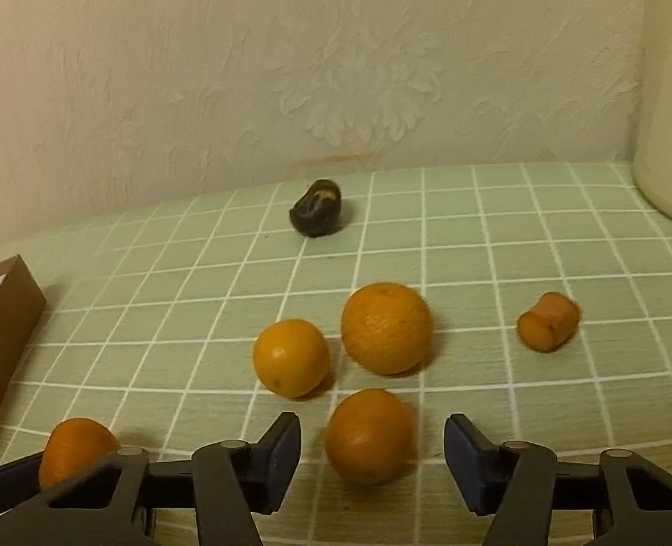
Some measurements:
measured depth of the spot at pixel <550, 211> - 0.28 meters
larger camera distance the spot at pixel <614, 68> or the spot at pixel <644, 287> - the spot at pixel <614, 68>
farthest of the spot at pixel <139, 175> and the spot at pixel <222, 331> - the spot at pixel <139, 175>
